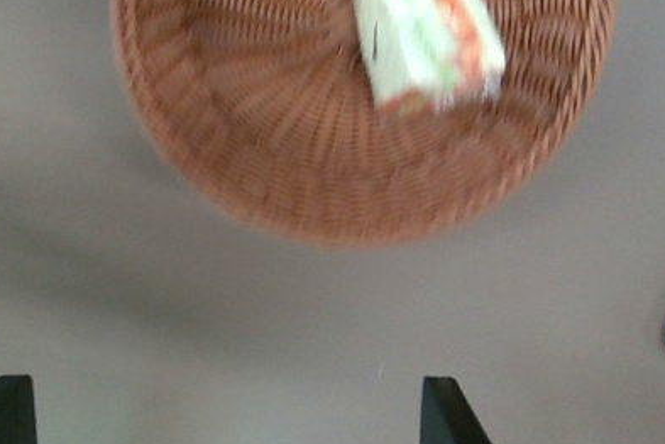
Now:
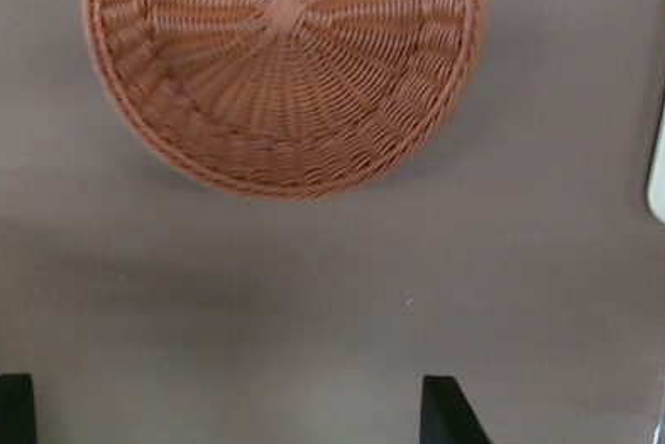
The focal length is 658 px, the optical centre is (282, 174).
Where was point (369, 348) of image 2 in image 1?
[321, 406]
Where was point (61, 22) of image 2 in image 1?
out of view
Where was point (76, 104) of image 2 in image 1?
[71, 51]
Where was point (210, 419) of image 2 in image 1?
[121, 435]
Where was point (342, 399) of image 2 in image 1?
out of view
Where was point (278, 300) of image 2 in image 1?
[238, 333]
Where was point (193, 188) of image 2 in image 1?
[181, 187]
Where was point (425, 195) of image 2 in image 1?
[438, 267]
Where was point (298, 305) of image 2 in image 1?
[259, 344]
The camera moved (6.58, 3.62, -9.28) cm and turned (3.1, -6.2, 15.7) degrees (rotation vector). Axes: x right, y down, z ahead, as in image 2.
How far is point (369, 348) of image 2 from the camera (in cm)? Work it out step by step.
Same point in image 1: (321, 406)
Lens distortion: small
Without the rotation = (321, 406) rotated by (-3.1, 6.2, -15.7) degrees = (463, 421)
Disparity in x = 463 - 369 = 94 px
Pixels from centre = 463 - 282 = 181 px
Depth = (focal length · move right - pixels from centre · move ahead) / disparity = (658 · 6.58 - 181 · (-9.28)) / 94 = (4329.64 - (-1679.68)) / 94 = 6009.32 / 94 = 63.9 cm
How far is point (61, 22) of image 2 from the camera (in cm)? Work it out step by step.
Same point in image 1: out of view, so can't triangulate
Depth by eye ≈ 54.2 cm
